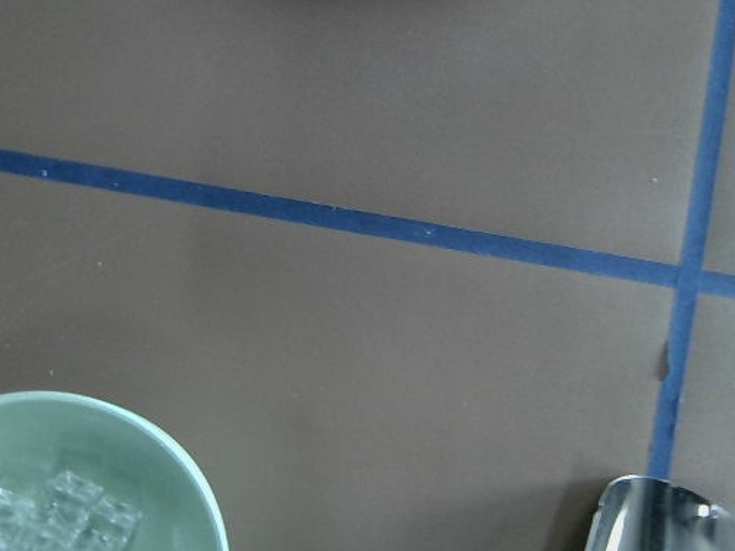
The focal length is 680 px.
**Estimate, in the real 3D scene, the distance from pixel (258, 469) to pixel (549, 208). (in mm) Tell me briefly.**
roughly 180 millimetres

**Could you estimate how far pixel (528, 49) is from the camera, in mm? Tell me briefly.**
Looks like 320 millimetres.

**Find out if pixel (37, 469) is farther than 620 millimetres from the camera
Yes or no?**
no

**Work out how far pixel (715, 296) is from the camera's viewpoint. (in mm) Tell me briefly.**
Approximately 317 millimetres.

**For this image, is pixel (258, 469) less than 500 millimetres away from the camera? Yes or no?**
yes

**Compute the depth of pixel (74, 158) in camera coordinates. (in mm) Tell me briefly.**
310 millimetres from the camera.

